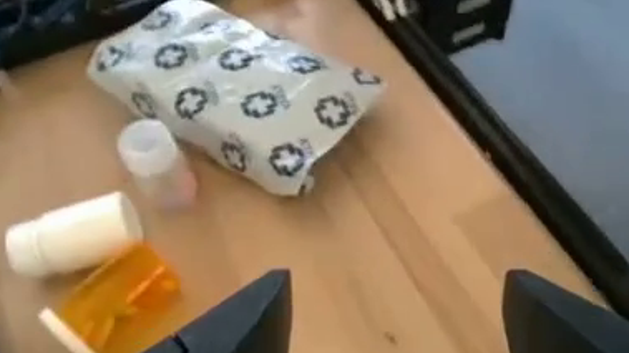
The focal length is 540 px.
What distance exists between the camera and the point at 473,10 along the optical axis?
0.651 metres

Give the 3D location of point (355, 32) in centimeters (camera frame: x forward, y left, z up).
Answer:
(47.3, -3.7, 12.5)

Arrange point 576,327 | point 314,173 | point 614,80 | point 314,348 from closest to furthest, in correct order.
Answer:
1. point 576,327
2. point 314,348
3. point 314,173
4. point 614,80

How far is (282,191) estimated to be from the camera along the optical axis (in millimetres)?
346

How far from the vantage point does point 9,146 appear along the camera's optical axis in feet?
1.414

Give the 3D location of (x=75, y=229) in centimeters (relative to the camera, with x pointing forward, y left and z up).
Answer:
(33.1, 14.4, -3.3)

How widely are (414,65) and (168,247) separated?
0.246 m

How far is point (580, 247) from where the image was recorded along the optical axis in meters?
0.326

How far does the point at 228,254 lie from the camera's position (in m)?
0.356

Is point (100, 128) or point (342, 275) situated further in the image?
point (100, 128)

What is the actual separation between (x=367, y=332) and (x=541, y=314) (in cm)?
23.8

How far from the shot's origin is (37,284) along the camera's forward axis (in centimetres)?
35.7

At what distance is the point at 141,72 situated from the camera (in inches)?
15.55

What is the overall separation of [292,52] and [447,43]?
0.336m

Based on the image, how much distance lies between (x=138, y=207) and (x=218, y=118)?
3.48 inches

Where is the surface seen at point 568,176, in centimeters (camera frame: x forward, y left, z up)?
(134.8, -65.5, 0.0)

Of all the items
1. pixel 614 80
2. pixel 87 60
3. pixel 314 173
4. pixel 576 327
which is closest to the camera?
pixel 576 327

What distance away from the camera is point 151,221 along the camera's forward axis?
37.7cm

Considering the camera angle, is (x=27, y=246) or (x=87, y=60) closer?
(x=27, y=246)

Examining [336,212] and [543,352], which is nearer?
[543,352]

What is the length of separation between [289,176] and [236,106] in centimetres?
6.7

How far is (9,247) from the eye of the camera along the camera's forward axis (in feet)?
1.085

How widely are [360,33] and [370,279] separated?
0.233 m
